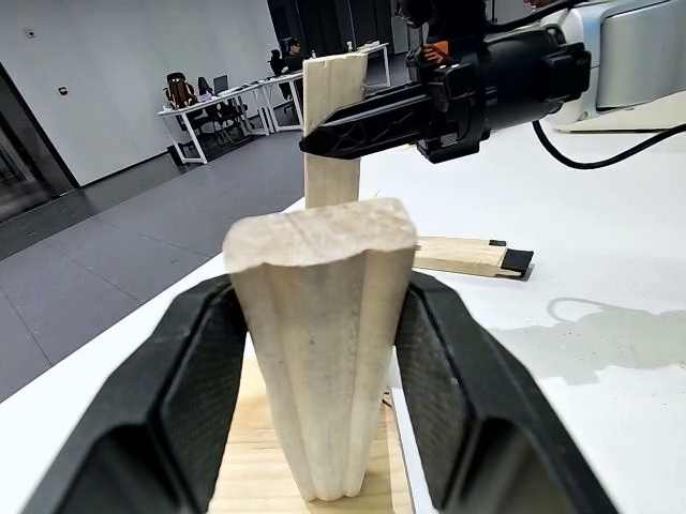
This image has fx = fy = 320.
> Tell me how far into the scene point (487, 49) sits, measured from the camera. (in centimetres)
I'd estimate 18.4 cm.
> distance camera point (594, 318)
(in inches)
Roughly 11.6 in from the viewpoint.
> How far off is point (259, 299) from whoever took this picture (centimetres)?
It's roughly 7.6 cm from the lens.
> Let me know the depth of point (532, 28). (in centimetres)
19.3 cm from the camera.
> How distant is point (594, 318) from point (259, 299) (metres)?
Roughly 0.333 m.
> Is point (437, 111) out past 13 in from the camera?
Nope
